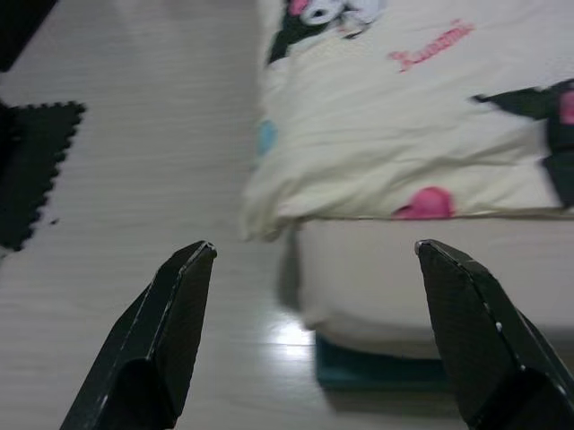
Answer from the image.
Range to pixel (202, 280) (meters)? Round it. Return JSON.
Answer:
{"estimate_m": 0.10}
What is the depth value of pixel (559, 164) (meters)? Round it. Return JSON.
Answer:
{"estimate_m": 0.41}
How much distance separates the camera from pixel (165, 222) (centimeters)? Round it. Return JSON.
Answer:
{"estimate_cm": 91}
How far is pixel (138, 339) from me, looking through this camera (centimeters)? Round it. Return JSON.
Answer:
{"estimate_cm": 7}
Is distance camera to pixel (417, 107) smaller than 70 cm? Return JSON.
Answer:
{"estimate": true}
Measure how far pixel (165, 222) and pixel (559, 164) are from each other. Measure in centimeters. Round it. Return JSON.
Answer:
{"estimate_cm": 79}
